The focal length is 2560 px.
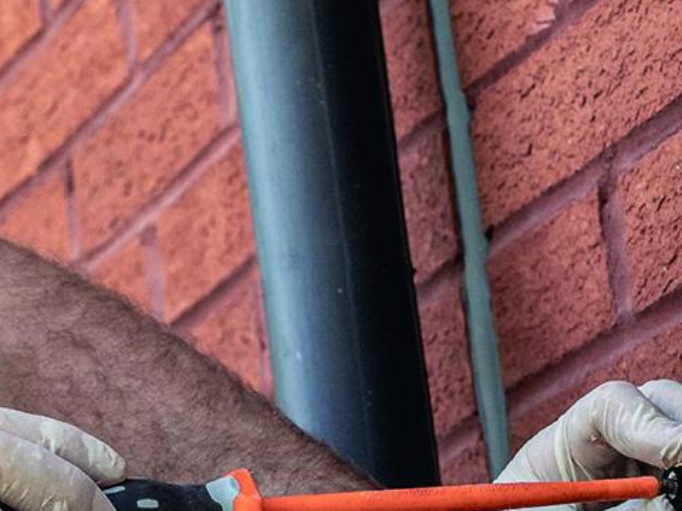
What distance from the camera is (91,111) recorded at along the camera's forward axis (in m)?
2.29

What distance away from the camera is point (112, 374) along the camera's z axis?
1816mm

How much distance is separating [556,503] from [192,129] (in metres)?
0.81

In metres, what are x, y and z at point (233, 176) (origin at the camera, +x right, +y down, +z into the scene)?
(-0.09, -0.06, 2.06)

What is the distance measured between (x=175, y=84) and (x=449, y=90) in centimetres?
35

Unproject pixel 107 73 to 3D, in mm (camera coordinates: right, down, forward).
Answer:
(-208, -163, 2274)

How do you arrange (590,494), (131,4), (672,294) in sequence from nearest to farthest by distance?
1. (590,494)
2. (672,294)
3. (131,4)

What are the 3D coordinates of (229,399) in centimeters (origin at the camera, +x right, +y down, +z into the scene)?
(-8, 10, 176)

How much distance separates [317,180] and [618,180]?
21cm

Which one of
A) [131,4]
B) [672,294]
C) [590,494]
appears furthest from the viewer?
[131,4]

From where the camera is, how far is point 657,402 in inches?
59.3

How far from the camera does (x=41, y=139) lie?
7.76ft

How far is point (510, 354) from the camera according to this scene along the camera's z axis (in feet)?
5.99

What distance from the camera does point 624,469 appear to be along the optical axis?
1.51 meters

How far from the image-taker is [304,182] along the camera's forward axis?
1.78m

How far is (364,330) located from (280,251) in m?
0.08

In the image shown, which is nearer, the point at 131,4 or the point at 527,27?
the point at 527,27

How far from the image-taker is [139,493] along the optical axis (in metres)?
1.41

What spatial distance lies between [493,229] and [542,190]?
7 centimetres

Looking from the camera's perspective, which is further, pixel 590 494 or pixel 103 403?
pixel 103 403

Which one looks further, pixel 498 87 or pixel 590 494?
pixel 498 87

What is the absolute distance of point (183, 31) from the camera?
2.15m

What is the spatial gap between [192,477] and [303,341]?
0.12m
